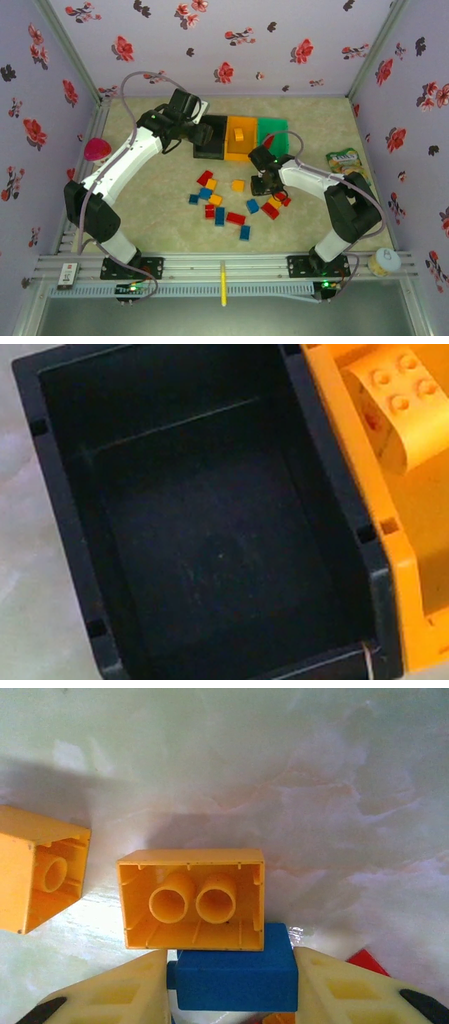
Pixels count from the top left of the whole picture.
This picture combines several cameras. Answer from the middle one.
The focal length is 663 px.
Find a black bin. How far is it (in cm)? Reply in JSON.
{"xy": [207, 531], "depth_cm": 34.4}
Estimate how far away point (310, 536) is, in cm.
34.4
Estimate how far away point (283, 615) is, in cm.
33.4
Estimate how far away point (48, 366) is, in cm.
27.9
